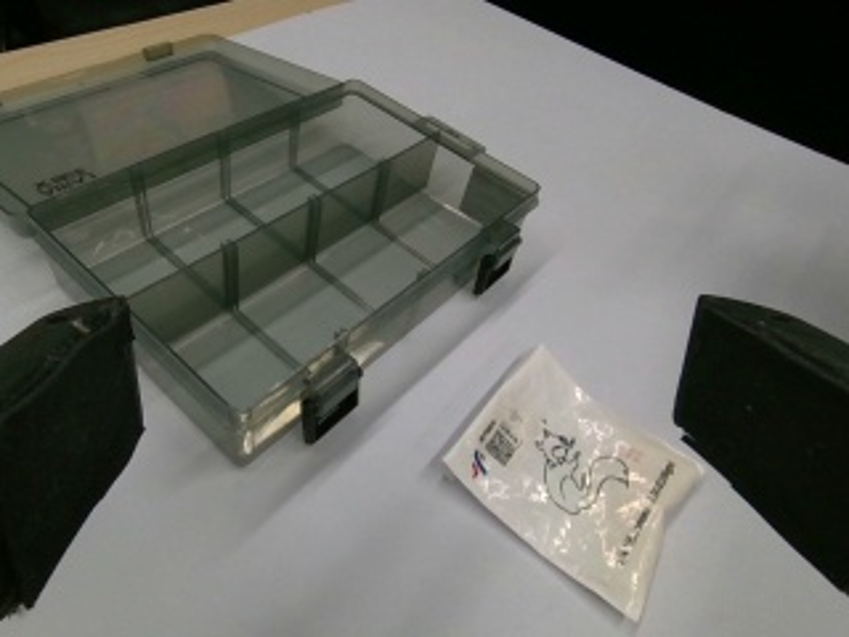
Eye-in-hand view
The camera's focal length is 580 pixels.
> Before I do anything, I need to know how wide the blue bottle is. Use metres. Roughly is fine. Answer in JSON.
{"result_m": null}
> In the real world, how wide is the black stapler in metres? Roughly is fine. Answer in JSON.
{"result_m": null}
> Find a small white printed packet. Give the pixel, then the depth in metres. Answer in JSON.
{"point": [569, 471], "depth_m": 0.23}
